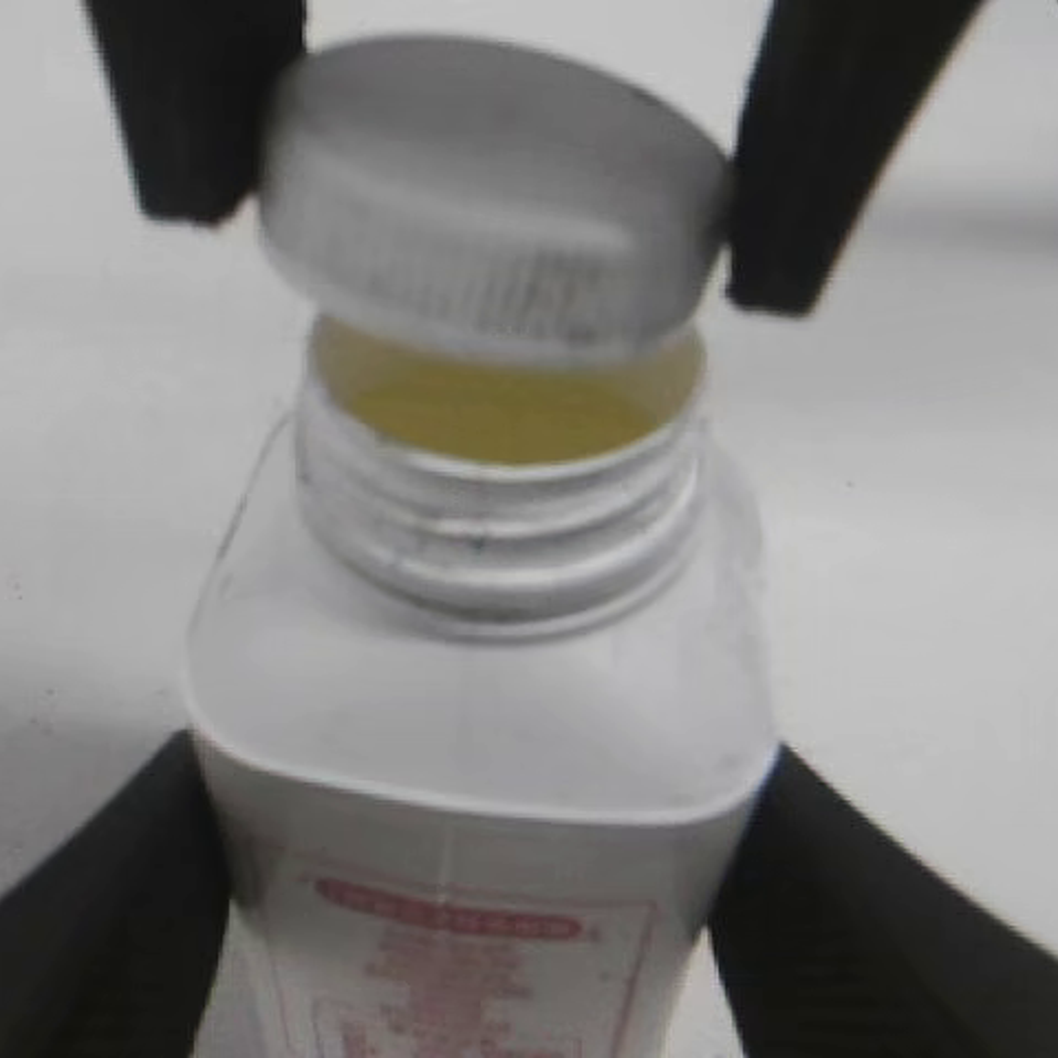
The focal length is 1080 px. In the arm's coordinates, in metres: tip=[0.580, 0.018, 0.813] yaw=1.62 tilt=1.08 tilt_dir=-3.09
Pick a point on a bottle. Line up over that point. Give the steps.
Bottle: at (490, 730)
Where the gripper would land: (469, 812)
Gap right in the image ≈ 0.002 m
Gap up in the image ≈ -0.004 m
Image right, in the arm's axes = (cos(yaw), sin(yaw)) = (cos(1.62), sin(1.62)) = (-0.049, 0.999)
Image up, in the arm's axes = (-sin(yaw), cos(yaw)) = (-0.999, -0.049)
Move = gap right * image right + gap up * image up = 0.002 * (-0.049, 0.999) + (-0.004) * (-0.999, -0.049) = (0.004, 0.002) m
New position = tip + move = (0.580, 0.018) + (0.004, 0.002) = (0.584, 0.020) m
Distance to move = sqrt(0.004^2 + 0.002^2) = 0.004 m
Lined up already (within 0.02 m)? 0.004 < 0.02, so yes
